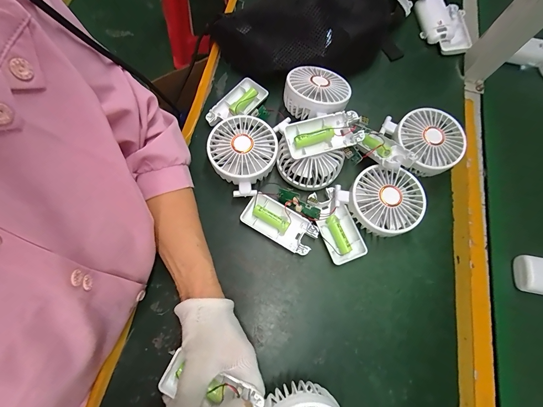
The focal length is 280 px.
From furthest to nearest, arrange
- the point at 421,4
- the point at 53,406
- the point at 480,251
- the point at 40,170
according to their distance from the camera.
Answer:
the point at 421,4 → the point at 480,251 → the point at 53,406 → the point at 40,170

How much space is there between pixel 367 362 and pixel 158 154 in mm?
329

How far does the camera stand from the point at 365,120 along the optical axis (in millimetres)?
361

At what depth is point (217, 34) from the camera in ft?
1.437

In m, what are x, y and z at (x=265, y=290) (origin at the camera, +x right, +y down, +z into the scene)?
(-0.007, 0.105, 0.340)

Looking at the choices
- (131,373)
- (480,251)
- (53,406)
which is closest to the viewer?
(53,406)

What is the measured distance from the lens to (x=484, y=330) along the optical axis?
13.24 inches

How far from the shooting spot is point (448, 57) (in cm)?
45.5

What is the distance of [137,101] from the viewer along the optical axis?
284 millimetres

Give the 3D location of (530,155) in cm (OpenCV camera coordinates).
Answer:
(57.3, -10.6, 62.1)

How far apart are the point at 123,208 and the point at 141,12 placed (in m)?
1.662

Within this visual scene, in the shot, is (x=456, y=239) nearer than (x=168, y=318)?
No

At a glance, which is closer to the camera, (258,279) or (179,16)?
(258,279)

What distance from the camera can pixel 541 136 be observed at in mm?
587

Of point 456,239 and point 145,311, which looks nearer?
point 145,311

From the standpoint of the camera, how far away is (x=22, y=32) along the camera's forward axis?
178mm

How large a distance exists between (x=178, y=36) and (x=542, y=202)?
1.246 m

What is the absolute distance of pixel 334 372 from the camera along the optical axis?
31.4 cm

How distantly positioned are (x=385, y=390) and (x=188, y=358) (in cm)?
22.0

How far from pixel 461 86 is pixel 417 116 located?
154mm

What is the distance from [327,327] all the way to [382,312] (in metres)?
0.069

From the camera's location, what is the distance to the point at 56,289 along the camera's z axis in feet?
0.693

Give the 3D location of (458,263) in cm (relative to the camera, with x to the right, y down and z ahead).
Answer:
(23.8, 7.7, 35.8)
